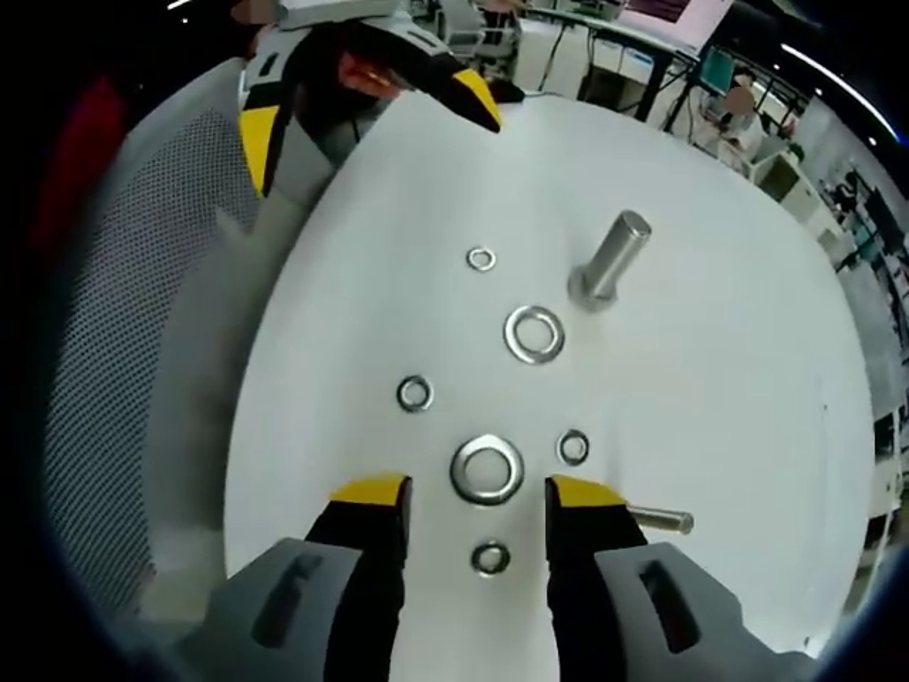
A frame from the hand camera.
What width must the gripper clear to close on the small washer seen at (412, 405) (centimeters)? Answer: 1.8
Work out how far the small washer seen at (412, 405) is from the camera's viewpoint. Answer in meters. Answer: 0.148
